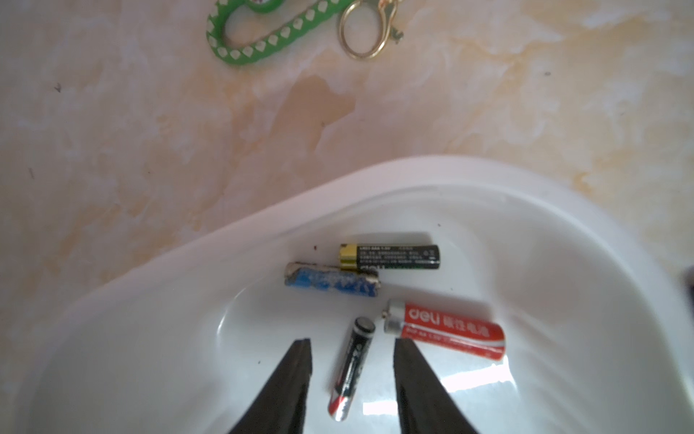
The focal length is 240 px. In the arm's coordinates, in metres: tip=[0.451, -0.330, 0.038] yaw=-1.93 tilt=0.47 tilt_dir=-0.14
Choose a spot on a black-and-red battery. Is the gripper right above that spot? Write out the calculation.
Black-and-red battery: pixel (350, 368)
Where the gripper would land: (354, 329)
Offset right in the image ~ -0.002 m
Offset up in the image ~ -0.017 m
Image right, in the arm's axes = (cos(yaw), sin(yaw)) = (cos(-1.93), sin(-1.93)) = (-0.352, -0.936)
Image up, in the arm's axes = (-sin(yaw), cos(yaw)) = (0.936, -0.352)
Move = offset right * image right + offset up * image up = -0.002 * (-0.352, -0.936) + (-0.017) * (0.936, -0.352) = (-0.015, 0.008) m
Goal = tip + move = (0.451, -0.330) + (-0.015, 0.008) = (0.436, -0.322) m
Distance to move = sqrt((-0.015)**2 + 0.008**2) = 0.017 m
Lined up (within 0.02 m)? 0.017 < 0.02, so yes
